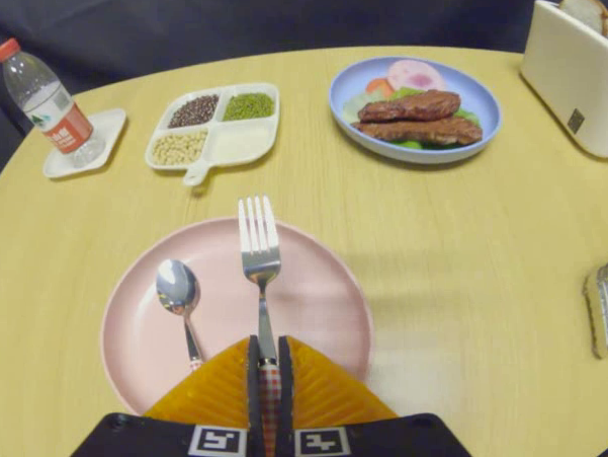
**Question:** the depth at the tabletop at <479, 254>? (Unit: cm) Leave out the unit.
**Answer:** 25.9

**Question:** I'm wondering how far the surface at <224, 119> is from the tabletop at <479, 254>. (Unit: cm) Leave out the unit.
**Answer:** 33.6

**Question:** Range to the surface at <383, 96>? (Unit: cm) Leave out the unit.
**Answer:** 37.1

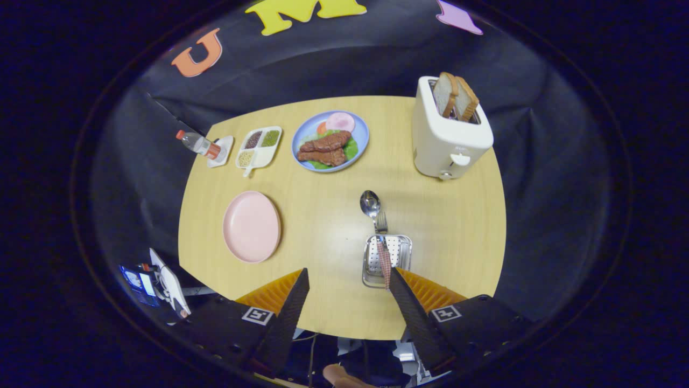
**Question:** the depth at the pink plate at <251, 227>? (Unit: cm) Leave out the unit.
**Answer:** 41.7

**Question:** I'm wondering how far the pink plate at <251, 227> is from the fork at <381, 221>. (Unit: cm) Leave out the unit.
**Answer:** 34.4

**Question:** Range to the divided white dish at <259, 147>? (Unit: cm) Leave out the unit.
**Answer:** 47.6

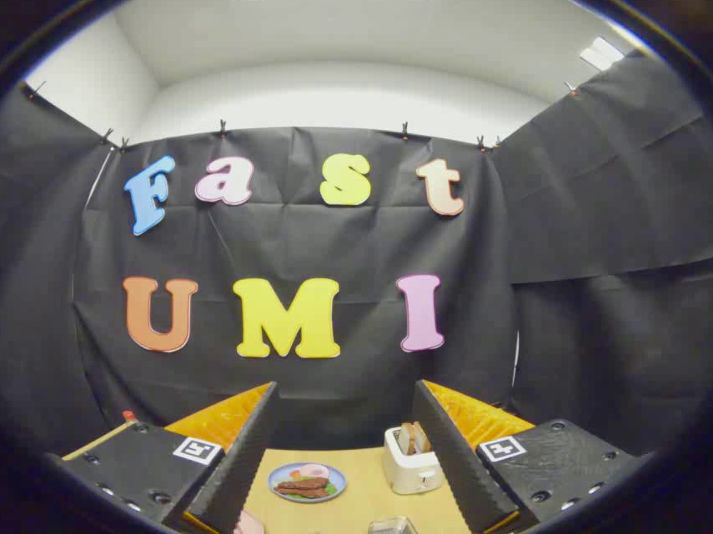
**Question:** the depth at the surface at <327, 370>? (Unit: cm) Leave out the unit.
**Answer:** 82.3

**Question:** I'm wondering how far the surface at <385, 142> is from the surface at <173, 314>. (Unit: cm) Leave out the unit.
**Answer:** 110.8

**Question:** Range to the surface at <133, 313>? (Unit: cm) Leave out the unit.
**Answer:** 72.4

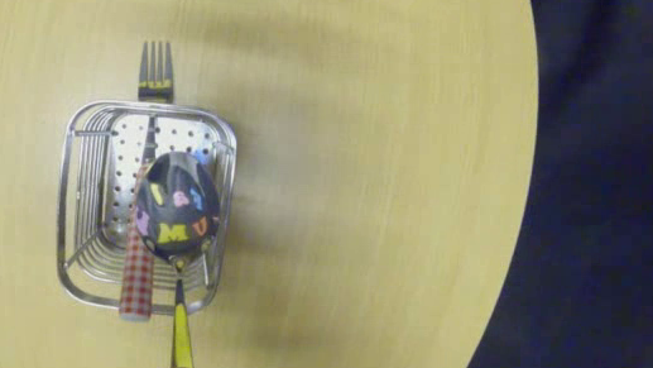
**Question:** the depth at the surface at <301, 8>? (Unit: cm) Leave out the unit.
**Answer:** 27.3

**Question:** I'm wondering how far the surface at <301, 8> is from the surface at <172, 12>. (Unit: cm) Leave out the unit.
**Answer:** 9.2

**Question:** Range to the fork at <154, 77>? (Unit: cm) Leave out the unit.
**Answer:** 24.4

